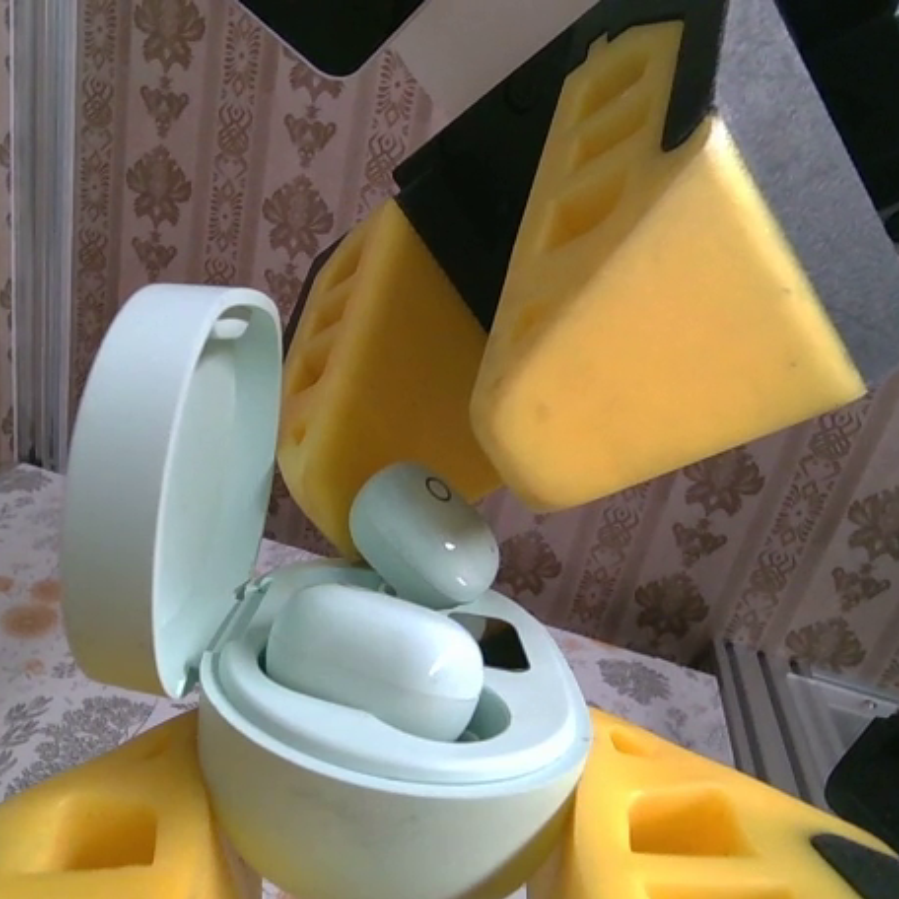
Is it correct to say that the hinged lid sits nearer to the camera than the pale seated earbud seen at x=418, y=533?
Yes
Which half of the picture (left or right) would you mask so that the hinged lid disappears?
Left
Going by the picture, should the hinged lid be shifted left or right to make it less off-centre?
Right
With y measured upward from the image's bottom edge, is the y of the hinged lid greater than the y of the pale seated earbud seen at x=418, y=533?
Yes
